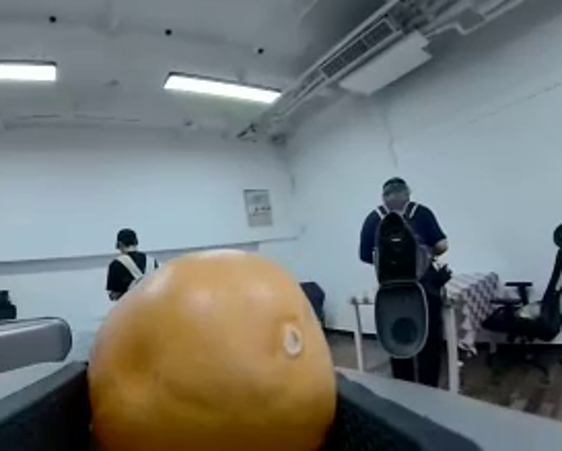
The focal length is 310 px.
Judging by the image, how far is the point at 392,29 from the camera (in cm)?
273.2

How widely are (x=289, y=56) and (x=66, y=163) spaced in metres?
3.22

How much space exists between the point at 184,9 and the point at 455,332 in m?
3.75

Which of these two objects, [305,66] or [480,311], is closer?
[480,311]

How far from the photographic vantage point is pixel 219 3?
8.652 ft

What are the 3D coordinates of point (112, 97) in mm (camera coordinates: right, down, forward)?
(-2158, -1718, 3539)

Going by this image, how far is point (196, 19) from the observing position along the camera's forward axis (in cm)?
276.2

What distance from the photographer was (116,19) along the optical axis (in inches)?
92.06

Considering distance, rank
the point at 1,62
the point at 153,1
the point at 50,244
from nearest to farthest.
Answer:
the point at 1,62 < the point at 153,1 < the point at 50,244

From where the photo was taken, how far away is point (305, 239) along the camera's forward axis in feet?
17.26

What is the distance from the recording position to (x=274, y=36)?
10.888 feet

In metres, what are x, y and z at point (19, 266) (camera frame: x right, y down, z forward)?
(-3.088, 0.537, 2.910)

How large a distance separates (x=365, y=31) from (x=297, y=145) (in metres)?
2.52

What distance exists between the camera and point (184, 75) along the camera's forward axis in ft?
8.87

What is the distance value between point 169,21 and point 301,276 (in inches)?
165.85

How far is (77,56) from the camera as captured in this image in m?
2.68

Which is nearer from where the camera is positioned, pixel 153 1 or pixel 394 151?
pixel 153 1
